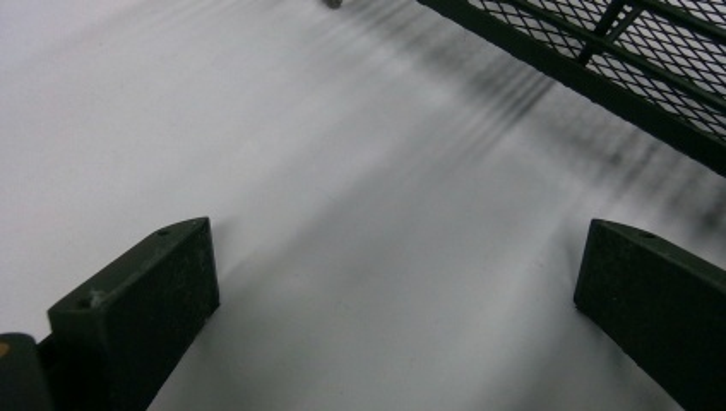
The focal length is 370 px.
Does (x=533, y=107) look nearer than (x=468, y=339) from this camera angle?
No

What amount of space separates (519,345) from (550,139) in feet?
0.259

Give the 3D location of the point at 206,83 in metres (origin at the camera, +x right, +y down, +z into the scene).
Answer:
(-0.062, -0.049, 0.149)

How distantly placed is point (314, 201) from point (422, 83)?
6.8 cm

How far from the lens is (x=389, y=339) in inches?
4.24

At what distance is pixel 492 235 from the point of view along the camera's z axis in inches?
4.85

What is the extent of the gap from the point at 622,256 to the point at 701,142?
2.32 inches

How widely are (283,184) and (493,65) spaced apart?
0.103 m

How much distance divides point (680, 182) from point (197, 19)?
0.683 ft

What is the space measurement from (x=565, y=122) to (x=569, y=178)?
2.6 cm

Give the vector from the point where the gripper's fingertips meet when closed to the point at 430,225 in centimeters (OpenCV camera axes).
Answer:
(1.2, 0.0, 1.1)

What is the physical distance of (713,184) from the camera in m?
0.136

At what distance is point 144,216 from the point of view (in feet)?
0.383

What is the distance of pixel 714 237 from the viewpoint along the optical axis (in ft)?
0.414

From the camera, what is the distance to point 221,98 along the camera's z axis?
145 mm

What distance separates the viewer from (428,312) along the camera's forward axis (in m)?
0.111

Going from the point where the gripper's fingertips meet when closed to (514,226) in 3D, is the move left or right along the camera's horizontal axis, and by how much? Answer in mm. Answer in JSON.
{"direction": "right", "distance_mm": 41}

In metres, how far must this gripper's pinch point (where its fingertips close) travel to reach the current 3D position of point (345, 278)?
0.023

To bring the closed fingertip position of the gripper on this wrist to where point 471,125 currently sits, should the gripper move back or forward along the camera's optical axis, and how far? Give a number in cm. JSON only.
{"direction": "forward", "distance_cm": 3.1}

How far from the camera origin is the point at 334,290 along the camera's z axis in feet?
0.371

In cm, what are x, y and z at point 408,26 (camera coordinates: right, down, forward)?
(2.1, -8.0, 16.6)

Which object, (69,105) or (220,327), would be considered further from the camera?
(69,105)

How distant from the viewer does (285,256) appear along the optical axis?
11.8 cm

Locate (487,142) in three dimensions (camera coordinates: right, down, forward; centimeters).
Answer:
(4.8, -2.3, 14.0)
